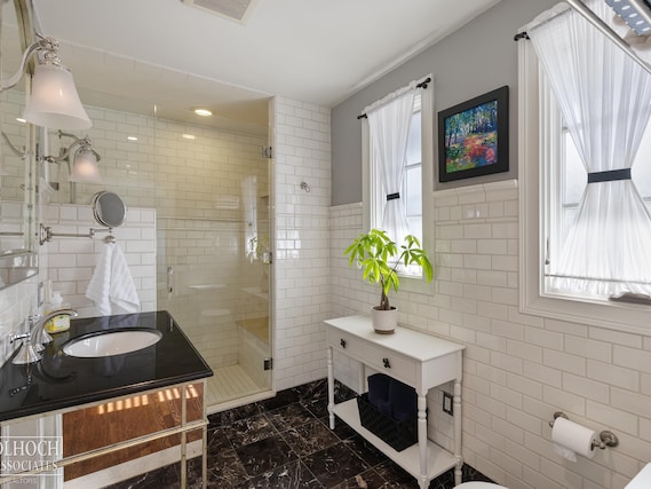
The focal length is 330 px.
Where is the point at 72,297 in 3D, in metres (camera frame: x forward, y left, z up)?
(2.23, 1.65, -0.35)

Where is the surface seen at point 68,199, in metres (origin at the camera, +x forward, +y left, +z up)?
(2.24, 1.70, 0.30)

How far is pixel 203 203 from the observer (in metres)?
3.24

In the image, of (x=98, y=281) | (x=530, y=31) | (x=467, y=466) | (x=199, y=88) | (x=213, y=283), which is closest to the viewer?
(x=530, y=31)

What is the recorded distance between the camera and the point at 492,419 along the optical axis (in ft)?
5.54

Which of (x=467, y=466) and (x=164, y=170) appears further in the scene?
(x=164, y=170)

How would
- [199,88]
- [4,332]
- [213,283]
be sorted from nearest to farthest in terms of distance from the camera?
[4,332] < [199,88] < [213,283]

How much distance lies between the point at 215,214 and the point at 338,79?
170cm

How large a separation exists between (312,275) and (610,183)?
7.12 ft

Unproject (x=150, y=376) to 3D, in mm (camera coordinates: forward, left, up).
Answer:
(1189, 617, -465)

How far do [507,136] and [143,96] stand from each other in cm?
270

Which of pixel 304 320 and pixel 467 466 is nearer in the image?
pixel 467 466

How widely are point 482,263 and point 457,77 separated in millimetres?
1077

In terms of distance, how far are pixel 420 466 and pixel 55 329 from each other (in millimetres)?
1997

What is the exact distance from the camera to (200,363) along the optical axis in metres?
1.32

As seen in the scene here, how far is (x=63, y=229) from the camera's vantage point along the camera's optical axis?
221 centimetres

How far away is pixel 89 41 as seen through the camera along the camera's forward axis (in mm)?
2049

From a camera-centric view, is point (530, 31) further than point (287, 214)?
No

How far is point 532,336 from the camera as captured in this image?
59.5 inches

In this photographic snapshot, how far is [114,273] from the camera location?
2.20 metres

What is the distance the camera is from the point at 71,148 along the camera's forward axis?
2.14m

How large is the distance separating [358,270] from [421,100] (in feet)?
4.34

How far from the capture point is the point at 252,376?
304cm
